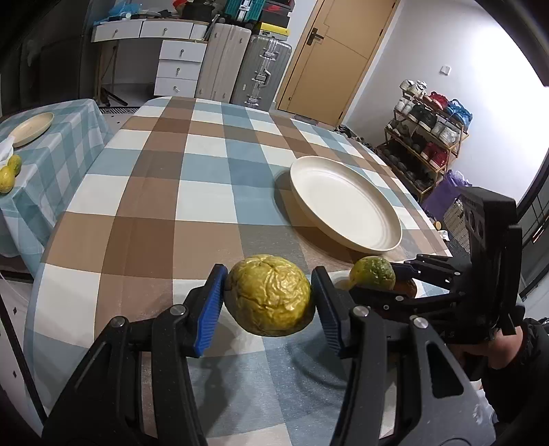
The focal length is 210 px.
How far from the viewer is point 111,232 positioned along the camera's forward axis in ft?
0.52

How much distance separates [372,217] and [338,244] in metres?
0.12

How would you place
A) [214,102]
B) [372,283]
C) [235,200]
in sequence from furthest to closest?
1. [214,102]
2. [235,200]
3. [372,283]

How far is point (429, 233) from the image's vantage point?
0.39m

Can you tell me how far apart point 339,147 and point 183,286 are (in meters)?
0.51

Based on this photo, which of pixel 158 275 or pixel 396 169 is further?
pixel 396 169

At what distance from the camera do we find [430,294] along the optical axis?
24.4 centimetres

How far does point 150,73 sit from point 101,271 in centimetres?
218.2

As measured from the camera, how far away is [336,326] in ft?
0.23

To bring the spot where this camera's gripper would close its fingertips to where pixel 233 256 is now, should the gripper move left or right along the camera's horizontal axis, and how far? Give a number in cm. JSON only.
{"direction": "left", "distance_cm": 3.3}

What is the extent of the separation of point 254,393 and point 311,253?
15.5cm

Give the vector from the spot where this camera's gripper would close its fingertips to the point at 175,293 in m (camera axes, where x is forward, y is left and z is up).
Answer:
(0.017, 0.074, -0.028)

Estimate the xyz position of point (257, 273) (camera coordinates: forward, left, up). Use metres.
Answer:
(0.100, 0.006, -0.029)

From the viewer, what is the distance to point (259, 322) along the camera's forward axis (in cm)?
9.1

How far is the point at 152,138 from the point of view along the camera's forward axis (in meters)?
0.28

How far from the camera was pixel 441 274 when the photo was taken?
15.8 cm

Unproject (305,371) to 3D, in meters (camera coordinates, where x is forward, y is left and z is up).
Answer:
(0.133, -0.029, -0.125)

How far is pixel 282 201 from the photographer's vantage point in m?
0.28

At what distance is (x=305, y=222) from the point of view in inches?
10.29

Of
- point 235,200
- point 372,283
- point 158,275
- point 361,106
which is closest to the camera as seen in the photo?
point 158,275

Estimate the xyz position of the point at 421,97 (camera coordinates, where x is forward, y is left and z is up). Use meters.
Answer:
(1.215, -1.272, 0.982)

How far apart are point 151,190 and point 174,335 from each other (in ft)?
0.64

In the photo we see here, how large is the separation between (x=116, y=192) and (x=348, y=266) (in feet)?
0.93

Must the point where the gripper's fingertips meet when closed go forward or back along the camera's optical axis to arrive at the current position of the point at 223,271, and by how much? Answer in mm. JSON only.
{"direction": "back", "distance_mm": 19}

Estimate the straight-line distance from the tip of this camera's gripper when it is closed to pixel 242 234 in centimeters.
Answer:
8.9

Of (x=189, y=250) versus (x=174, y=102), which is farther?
(x=174, y=102)

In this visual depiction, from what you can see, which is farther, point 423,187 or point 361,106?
point 361,106
